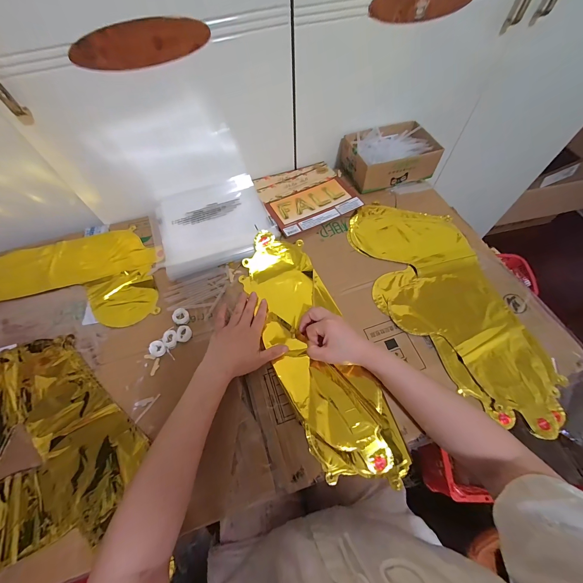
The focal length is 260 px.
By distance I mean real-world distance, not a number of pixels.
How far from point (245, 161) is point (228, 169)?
0.146ft

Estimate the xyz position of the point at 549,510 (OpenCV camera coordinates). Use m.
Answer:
(0.241, 0.204, 0.247)

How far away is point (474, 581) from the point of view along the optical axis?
22.5 cm

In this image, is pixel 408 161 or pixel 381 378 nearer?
pixel 381 378

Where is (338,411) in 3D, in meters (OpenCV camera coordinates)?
(0.067, 0.172, 0.378)

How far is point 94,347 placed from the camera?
0.44 meters

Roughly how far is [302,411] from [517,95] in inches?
44.00

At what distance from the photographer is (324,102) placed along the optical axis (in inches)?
23.37

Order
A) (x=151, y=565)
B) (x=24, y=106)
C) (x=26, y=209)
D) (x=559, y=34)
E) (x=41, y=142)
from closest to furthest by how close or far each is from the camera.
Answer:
(x=151, y=565) → (x=24, y=106) → (x=41, y=142) → (x=26, y=209) → (x=559, y=34)

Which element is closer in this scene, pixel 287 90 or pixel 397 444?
pixel 397 444

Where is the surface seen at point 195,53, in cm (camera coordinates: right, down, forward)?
(-15.6, -38.7, 43.0)

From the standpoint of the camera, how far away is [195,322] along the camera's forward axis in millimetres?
458

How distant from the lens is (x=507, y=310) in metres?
0.46

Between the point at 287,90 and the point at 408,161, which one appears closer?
the point at 287,90

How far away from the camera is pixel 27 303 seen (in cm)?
50.3

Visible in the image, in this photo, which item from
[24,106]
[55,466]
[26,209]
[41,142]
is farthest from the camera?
[26,209]

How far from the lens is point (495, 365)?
1.344 feet

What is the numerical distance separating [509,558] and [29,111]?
0.82 m

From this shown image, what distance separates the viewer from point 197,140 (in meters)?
0.53

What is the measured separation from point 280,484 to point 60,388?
0.36m

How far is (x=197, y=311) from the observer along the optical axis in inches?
18.45

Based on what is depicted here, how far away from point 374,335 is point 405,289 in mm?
108

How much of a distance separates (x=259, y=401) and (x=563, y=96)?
3.656 ft
